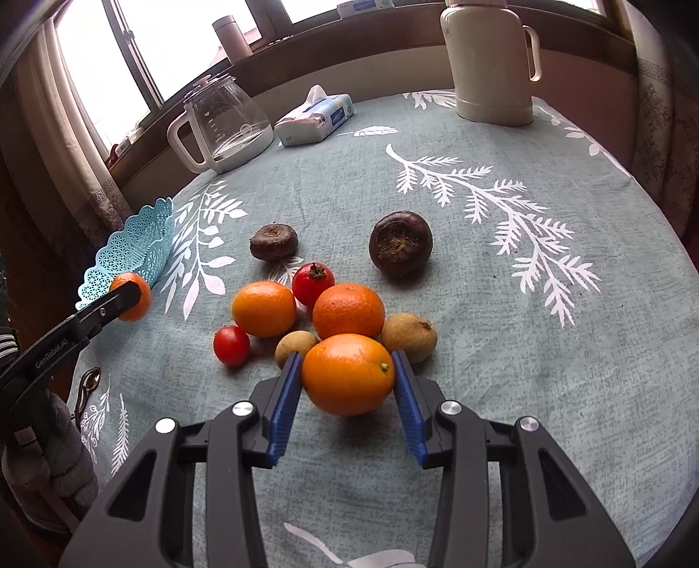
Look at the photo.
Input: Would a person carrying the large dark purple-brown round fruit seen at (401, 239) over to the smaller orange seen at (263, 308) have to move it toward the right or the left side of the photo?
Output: left
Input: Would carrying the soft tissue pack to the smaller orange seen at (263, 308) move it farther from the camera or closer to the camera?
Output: closer
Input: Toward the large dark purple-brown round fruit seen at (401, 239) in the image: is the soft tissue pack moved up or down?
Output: down
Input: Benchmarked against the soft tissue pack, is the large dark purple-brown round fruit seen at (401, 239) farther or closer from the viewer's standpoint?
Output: closer
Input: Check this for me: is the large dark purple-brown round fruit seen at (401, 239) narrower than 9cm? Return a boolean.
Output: true
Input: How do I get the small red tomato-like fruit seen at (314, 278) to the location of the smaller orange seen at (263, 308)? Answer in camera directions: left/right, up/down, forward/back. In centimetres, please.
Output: left: 3.1cm, down: 1.8cm and back: 0.7cm
